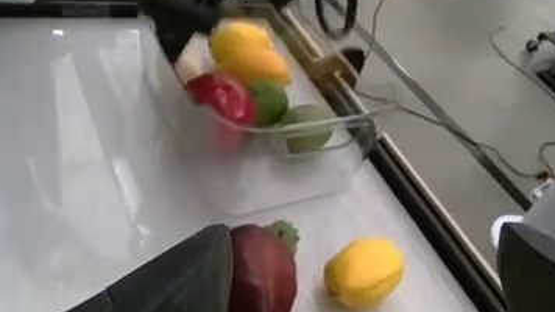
With the gripper opened to 8 cm, will the lemon seen at column 365, row 269 fit between the fingers? Answer yes or no.
Yes

So how far away from us is the lemon seen at column 365, row 269 in this picture? Round it.
Approx. 38 cm

